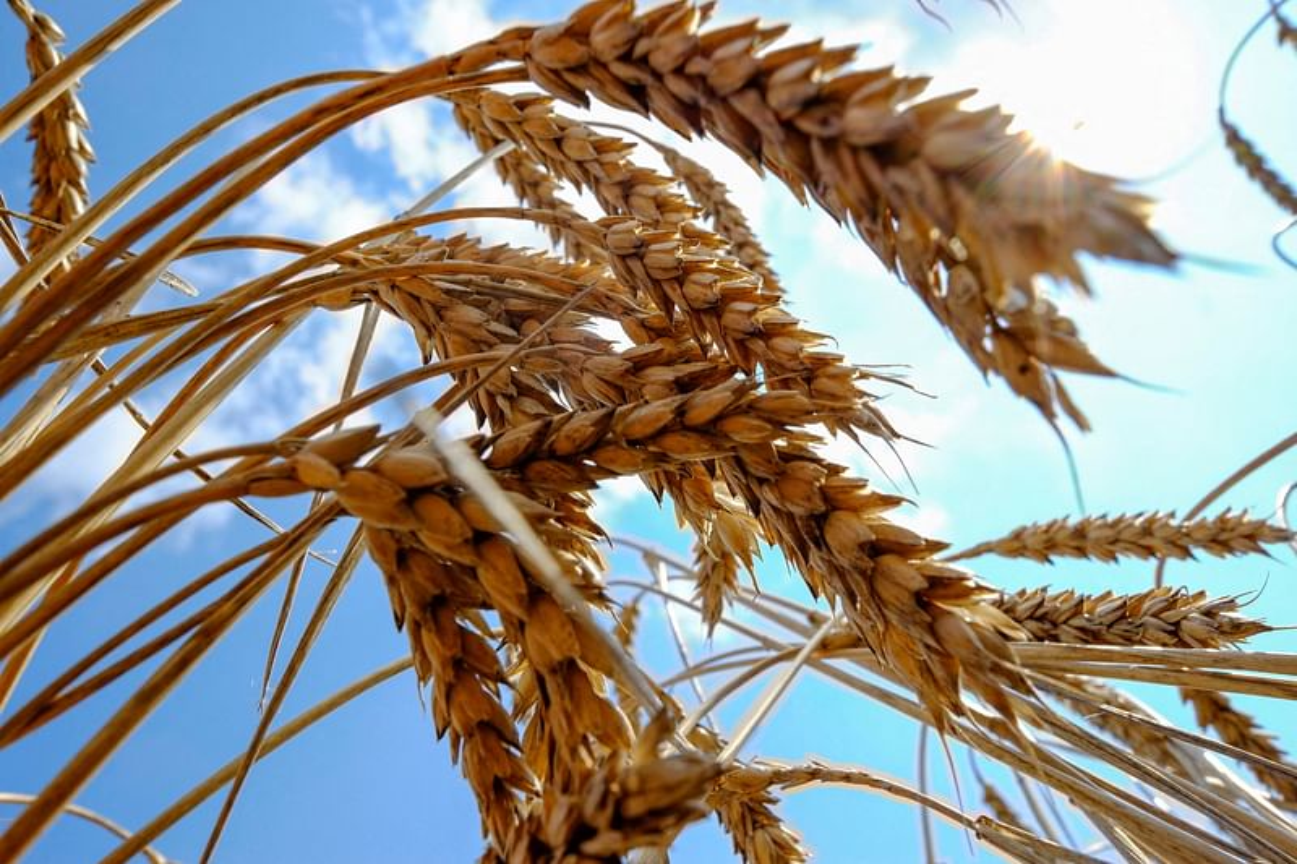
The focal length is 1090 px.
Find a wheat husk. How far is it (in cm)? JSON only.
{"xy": [1129, 616], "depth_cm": 30.0}
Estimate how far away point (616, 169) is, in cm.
28.1
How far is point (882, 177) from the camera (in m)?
0.155
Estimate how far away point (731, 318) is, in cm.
21.9
